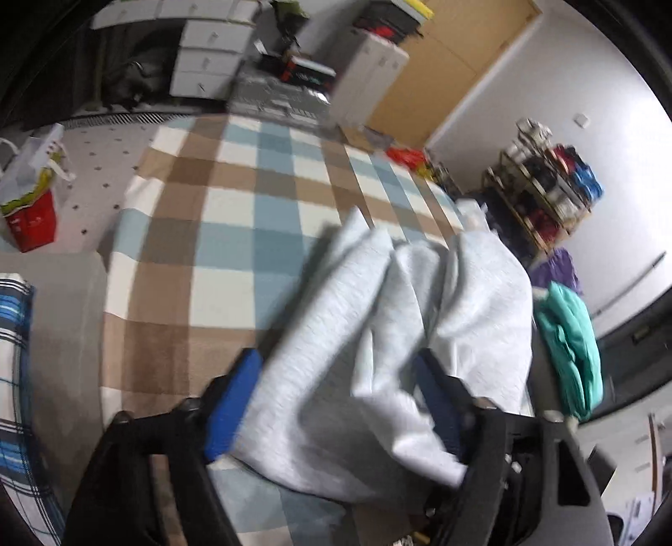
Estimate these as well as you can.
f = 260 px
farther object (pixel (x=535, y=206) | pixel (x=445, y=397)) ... Pixel (x=535, y=206)
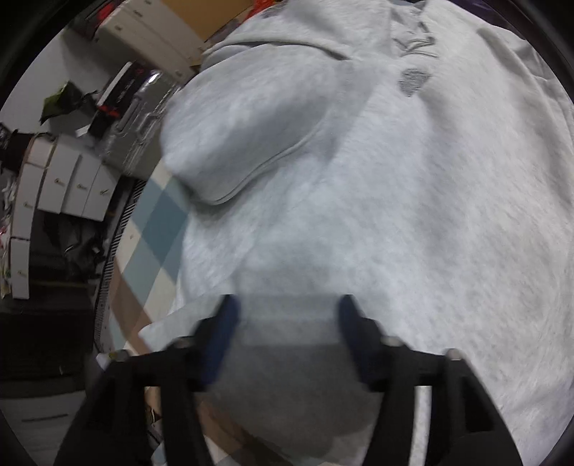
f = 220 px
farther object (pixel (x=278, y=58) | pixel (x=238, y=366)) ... Pixel (x=278, y=58)
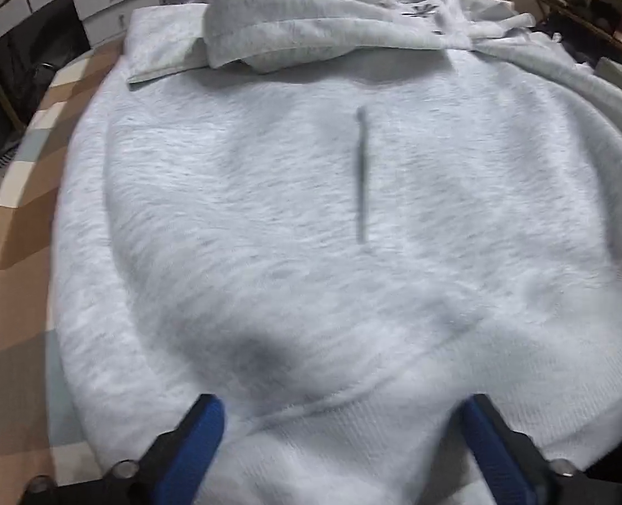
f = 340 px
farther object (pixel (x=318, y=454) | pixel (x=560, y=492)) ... Pixel (x=318, y=454)
